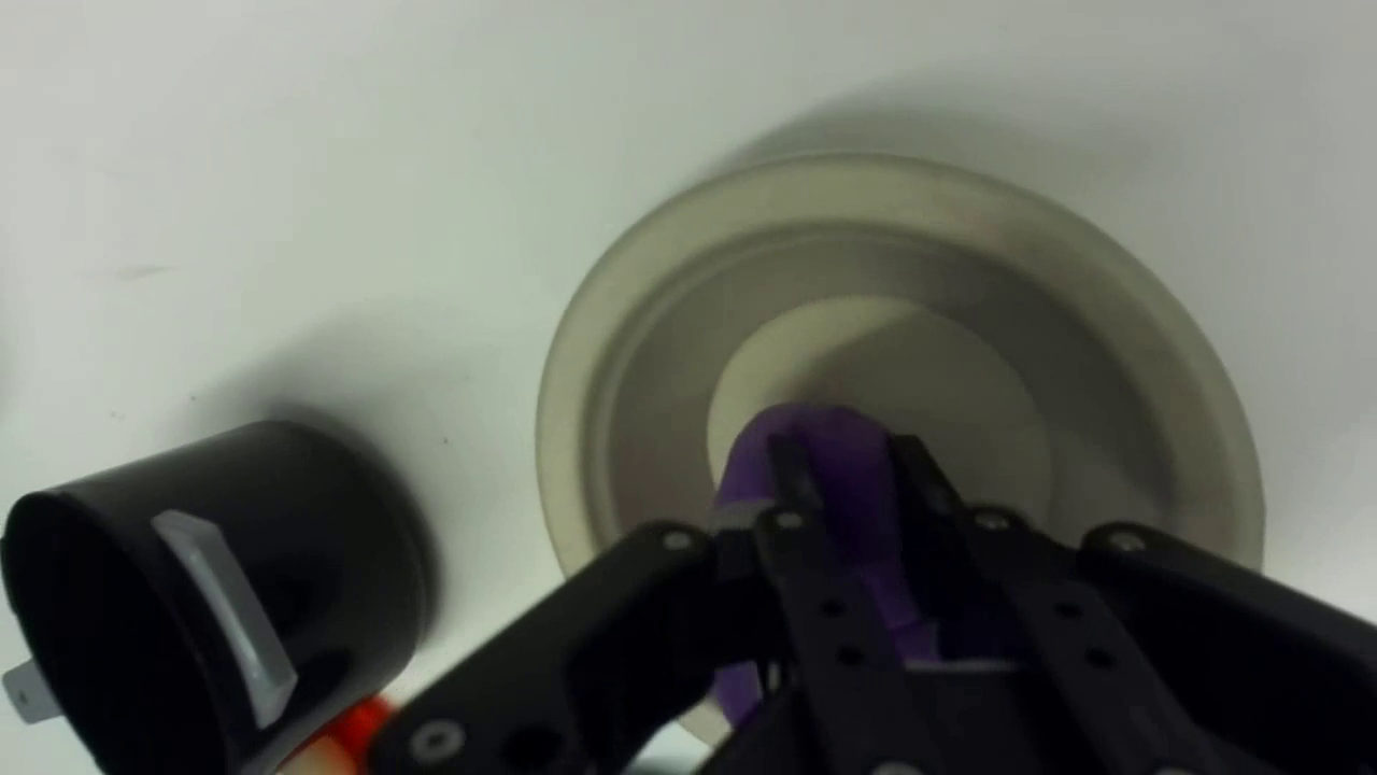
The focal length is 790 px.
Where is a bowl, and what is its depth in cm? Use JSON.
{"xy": [877, 283], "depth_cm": 18.3}
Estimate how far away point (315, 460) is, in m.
0.262
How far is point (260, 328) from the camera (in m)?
0.289
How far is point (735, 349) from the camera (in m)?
0.200
